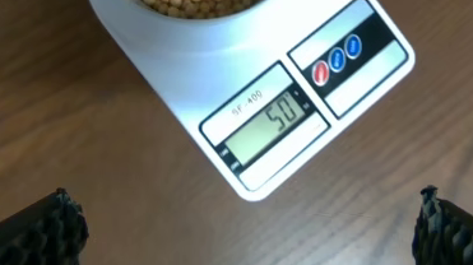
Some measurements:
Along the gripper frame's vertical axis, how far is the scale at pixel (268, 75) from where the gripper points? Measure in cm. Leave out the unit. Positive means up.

-4.5

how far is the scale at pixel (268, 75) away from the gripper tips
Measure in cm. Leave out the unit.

17.3

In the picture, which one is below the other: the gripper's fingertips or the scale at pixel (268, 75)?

the gripper's fingertips

